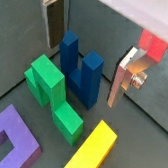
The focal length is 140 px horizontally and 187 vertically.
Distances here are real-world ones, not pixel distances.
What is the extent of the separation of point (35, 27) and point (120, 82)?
1.037ft

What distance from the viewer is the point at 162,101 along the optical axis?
31.7 cm

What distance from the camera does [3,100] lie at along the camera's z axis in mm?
325

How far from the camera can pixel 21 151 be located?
240 mm

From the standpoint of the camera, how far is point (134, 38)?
1.147ft

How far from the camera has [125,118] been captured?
32.6 cm

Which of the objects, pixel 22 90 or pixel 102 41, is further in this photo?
pixel 102 41

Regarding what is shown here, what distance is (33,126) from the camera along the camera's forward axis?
297mm

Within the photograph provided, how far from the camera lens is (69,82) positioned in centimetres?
34.2

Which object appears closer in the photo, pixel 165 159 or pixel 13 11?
pixel 165 159

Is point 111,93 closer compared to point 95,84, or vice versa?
point 111,93

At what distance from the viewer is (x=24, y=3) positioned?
353 millimetres

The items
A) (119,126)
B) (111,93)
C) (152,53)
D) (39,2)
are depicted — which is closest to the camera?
(152,53)

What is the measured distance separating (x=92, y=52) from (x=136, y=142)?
169 millimetres

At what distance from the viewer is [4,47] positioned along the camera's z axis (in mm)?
326

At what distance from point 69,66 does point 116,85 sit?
205mm

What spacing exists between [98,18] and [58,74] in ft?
0.693

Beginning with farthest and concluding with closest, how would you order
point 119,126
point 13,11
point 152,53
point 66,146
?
point 13,11 > point 119,126 > point 66,146 > point 152,53

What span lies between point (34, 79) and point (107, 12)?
0.235 metres

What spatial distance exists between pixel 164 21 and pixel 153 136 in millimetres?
292

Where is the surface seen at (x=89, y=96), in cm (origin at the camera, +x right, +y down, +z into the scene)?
(1.1, 2.0, 29.8)

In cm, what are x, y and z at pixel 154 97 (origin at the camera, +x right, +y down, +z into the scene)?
(15.7, 2.3, 32.4)

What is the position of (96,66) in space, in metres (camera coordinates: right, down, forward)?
(0.022, -0.024, 0.260)
